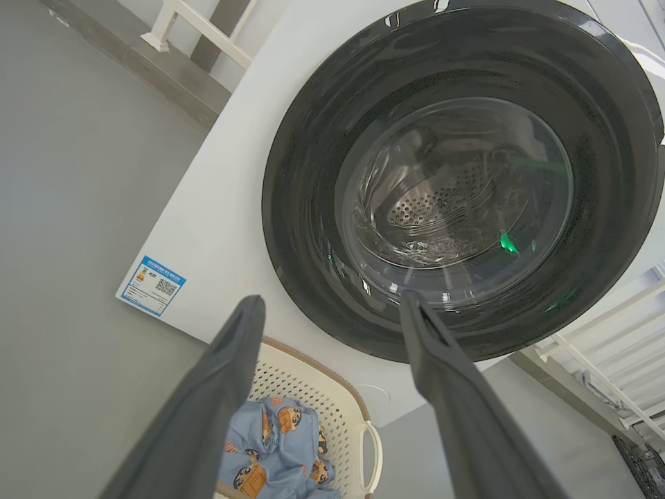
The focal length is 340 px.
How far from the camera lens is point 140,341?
0.517 meters

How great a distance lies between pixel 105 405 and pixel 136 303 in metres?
0.142

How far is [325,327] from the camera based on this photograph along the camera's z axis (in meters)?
0.484

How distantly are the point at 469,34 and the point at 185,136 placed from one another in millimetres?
846

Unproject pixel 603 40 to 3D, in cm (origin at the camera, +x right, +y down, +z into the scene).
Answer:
(24.2, -18.7, 28.6)

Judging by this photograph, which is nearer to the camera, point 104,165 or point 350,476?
point 350,476

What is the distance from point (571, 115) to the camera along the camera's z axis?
34.0 centimetres

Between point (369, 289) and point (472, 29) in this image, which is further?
point (369, 289)

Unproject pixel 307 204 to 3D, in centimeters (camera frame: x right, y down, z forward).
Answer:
(-2.8, -4.9, 38.6)

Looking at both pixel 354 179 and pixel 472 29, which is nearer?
pixel 472 29

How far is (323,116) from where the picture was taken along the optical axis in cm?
32.9

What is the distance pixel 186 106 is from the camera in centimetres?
95.5

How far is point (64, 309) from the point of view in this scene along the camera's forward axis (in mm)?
474

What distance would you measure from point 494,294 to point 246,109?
0.404m

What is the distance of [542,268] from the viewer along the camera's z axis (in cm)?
44.5

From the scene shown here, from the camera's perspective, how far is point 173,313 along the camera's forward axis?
528 mm

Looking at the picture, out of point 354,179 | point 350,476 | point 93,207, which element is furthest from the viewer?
point 93,207

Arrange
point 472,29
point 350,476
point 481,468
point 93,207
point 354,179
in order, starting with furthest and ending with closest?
point 93,207 → point 350,476 → point 354,179 → point 472,29 → point 481,468

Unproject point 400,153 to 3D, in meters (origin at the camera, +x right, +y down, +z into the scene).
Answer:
(0.081, -0.113, 0.402)

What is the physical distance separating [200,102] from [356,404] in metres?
0.851

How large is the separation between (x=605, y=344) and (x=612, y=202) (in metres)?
1.558

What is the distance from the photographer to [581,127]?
0.345 metres

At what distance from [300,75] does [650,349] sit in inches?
79.47
